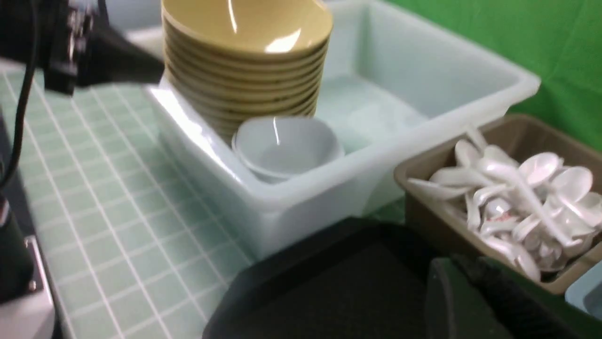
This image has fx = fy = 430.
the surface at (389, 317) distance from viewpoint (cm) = 48.9
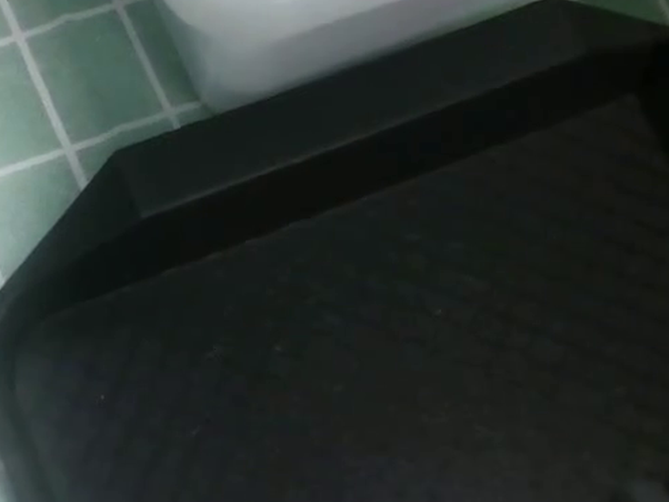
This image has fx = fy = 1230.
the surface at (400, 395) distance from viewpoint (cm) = 42.1
